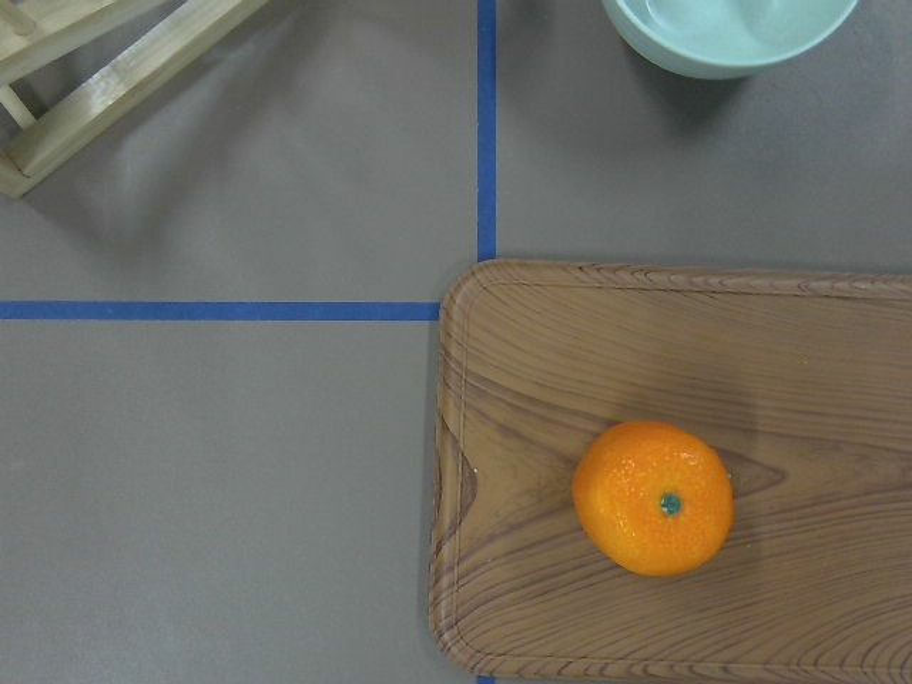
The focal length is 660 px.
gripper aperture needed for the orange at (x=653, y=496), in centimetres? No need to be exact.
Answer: 7
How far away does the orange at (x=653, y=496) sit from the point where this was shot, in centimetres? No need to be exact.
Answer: 30
